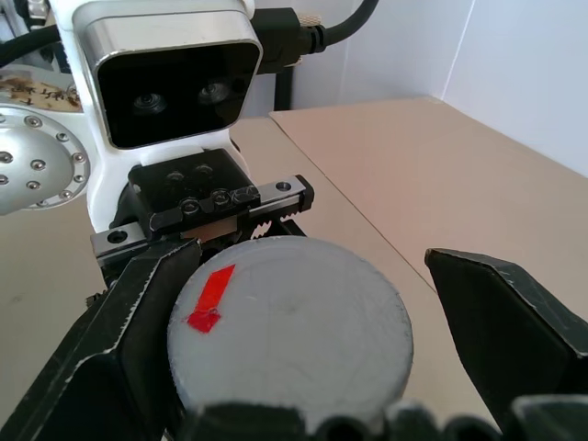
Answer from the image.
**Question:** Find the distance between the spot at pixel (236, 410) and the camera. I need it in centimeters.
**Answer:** Around 4.7 cm

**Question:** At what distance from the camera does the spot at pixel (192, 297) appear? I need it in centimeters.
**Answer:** Around 7.5 cm

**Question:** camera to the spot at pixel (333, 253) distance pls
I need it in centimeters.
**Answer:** Around 8.5 cm

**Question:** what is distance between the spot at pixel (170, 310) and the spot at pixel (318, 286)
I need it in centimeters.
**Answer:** Around 3.2 cm

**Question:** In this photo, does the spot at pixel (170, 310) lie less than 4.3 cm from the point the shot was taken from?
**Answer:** No

